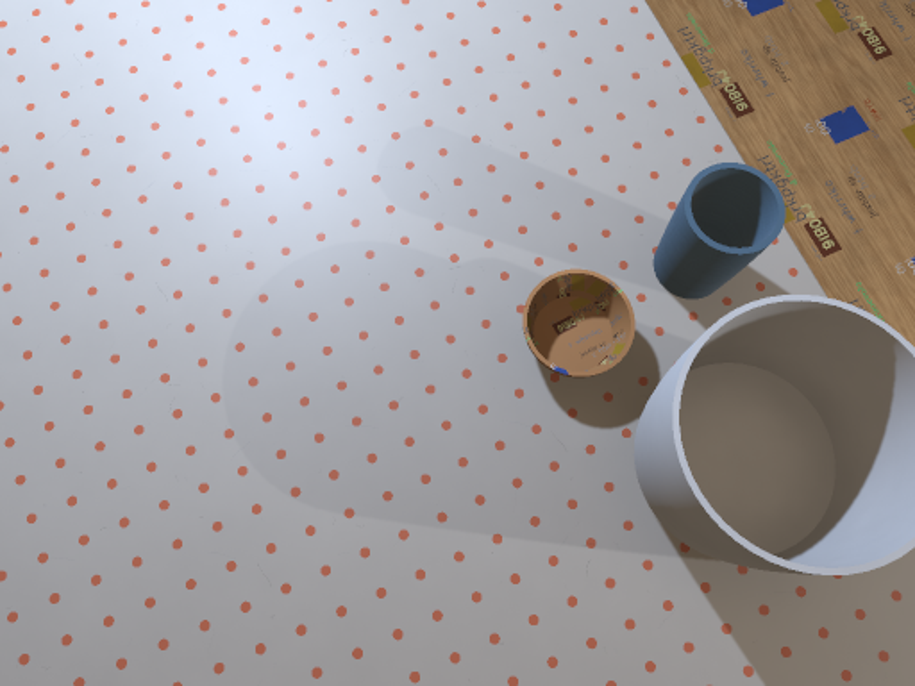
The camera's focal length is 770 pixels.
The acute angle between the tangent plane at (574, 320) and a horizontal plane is 0°.
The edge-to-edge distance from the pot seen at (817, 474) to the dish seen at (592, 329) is 2.7 cm.
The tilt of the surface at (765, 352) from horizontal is 85°.
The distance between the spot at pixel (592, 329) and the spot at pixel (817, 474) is 17.1 cm.
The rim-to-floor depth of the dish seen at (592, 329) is 2.7 cm.
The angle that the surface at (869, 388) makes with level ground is 88°.
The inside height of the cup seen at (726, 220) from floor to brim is 8.6 cm.
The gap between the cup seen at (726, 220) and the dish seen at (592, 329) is 3.5 cm.
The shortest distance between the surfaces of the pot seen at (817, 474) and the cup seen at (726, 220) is 3.5 cm.
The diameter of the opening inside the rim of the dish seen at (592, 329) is 6.7 cm.
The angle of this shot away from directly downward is 16°.
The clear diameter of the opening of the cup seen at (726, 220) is 5.2 cm.
